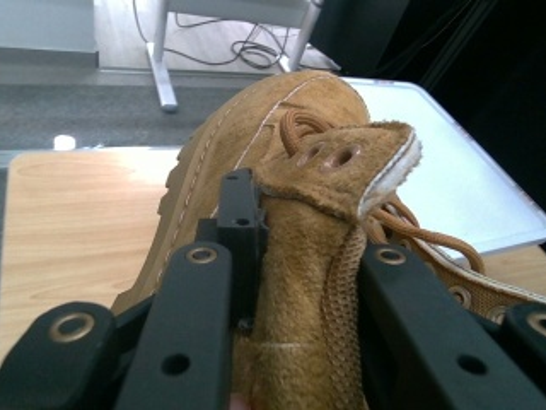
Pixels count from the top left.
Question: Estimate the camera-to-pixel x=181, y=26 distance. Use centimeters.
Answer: 203.9

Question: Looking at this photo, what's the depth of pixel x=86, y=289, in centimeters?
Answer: 36.6

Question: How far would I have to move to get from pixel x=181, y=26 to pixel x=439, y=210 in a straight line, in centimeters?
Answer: 206.9

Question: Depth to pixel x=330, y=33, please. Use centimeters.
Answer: 202.7

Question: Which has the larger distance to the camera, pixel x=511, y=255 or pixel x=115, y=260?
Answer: pixel x=511, y=255

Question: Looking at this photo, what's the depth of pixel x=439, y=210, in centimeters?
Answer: 35.9

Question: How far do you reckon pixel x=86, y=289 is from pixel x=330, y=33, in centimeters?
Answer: 201.1

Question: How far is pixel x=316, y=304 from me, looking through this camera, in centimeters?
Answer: 7.7

